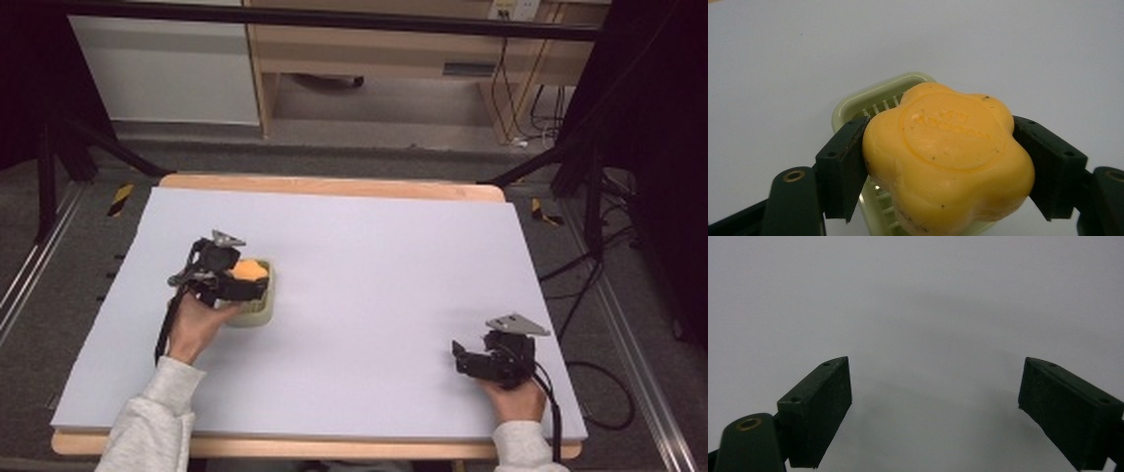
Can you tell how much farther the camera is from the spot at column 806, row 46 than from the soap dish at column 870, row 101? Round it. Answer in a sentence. Subtracting the depth of the soap dish at column 870, row 101 from that of the spot at column 806, row 46 gives 2 inches.
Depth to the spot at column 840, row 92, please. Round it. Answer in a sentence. Looking through the camera, the spot at column 840, row 92 is about 8 inches away.
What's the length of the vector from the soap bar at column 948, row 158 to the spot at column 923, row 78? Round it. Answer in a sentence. The 3D distance between the soap bar at column 948, row 158 and the spot at column 923, row 78 comes to 4 inches.
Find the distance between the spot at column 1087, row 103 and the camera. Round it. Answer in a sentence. The camera sees the spot at column 1087, row 103 at a depth of 8 inches.
